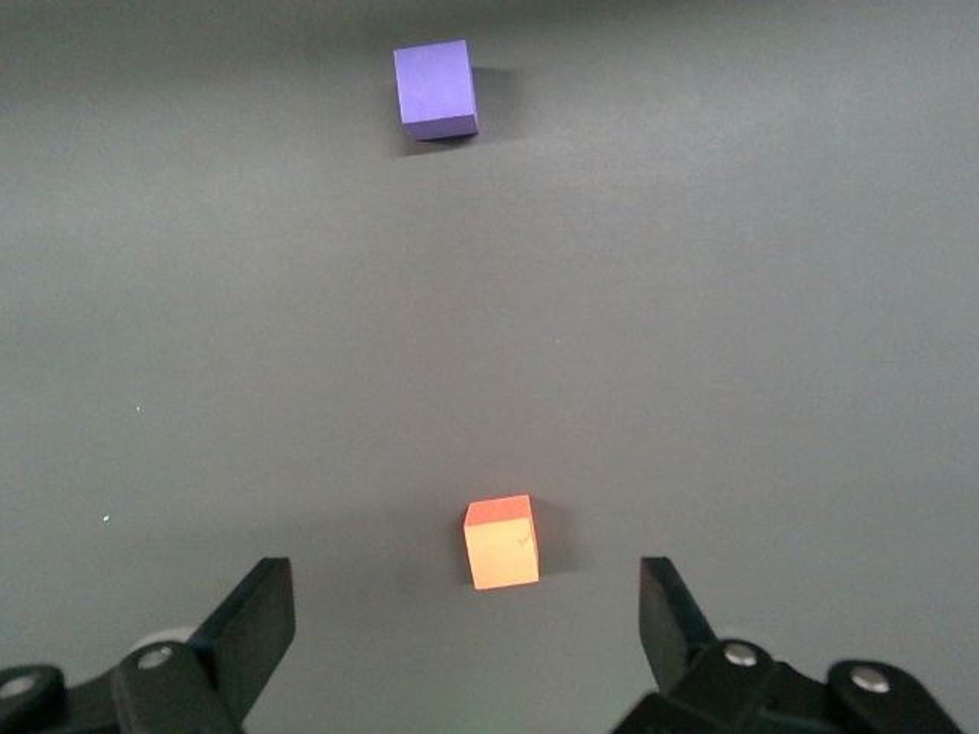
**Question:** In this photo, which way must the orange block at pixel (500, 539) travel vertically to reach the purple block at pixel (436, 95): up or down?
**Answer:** up

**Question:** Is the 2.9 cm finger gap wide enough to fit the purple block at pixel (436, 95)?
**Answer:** no

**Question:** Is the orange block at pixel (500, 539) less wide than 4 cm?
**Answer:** no

